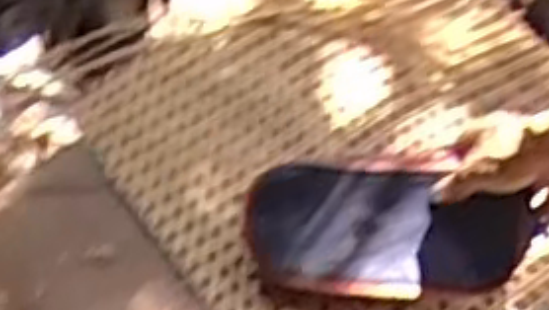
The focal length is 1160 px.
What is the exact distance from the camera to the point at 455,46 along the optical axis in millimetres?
1135

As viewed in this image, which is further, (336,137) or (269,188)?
(336,137)

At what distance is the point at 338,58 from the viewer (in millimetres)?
1096

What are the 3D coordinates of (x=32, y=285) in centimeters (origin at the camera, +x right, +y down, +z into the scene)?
(-20.0, 10.8, 96.7)

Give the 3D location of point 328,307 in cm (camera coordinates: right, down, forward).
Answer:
(4.3, 12.1, 93.2)

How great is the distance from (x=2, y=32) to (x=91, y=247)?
556mm

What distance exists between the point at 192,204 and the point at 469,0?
38.4 cm

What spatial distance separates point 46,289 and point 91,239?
0.188 ft

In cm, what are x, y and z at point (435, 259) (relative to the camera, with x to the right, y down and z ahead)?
(12.3, 8.0, 89.2)

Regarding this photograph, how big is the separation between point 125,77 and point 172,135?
3.13 inches

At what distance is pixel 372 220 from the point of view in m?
0.915

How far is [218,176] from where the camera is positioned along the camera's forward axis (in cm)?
102.0

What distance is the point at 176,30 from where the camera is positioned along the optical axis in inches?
43.95

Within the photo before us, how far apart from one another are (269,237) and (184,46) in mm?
261

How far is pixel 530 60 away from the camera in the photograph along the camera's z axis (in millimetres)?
1131

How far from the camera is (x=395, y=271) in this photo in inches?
35.79

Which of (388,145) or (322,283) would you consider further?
(388,145)

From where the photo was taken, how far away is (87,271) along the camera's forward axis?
974 mm

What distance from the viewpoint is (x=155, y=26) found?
3.676 feet

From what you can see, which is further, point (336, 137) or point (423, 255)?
point (336, 137)

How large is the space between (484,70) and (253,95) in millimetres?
227
